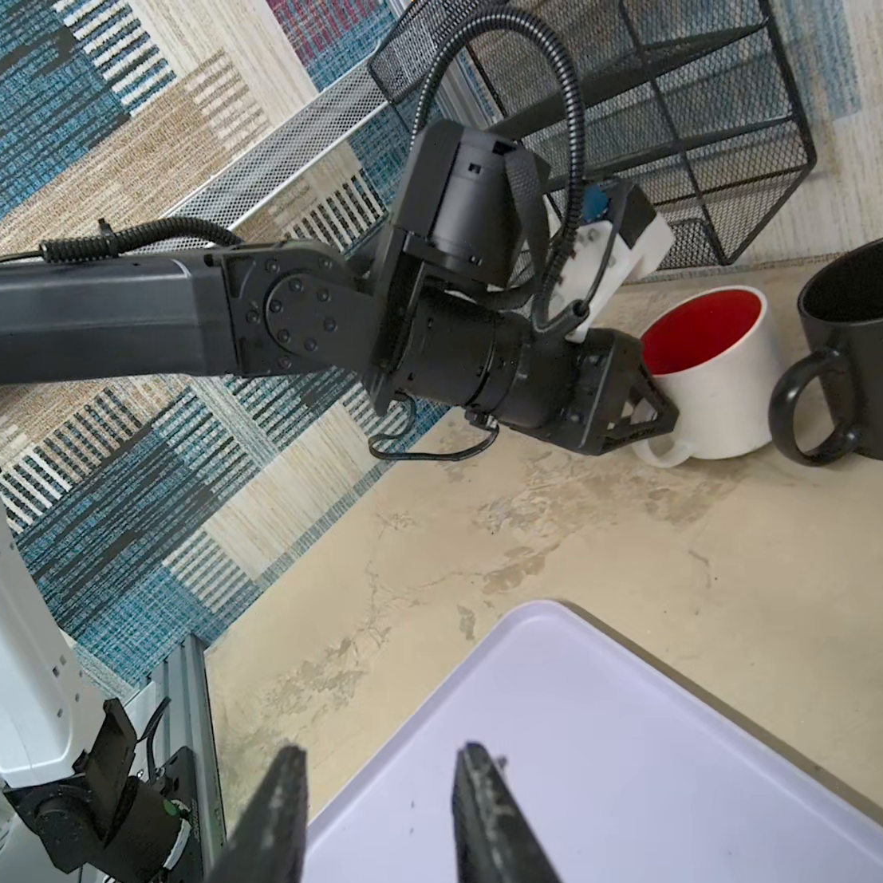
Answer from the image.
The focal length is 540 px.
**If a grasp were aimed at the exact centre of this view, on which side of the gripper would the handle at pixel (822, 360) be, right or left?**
Right.

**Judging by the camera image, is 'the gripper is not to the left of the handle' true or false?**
False.

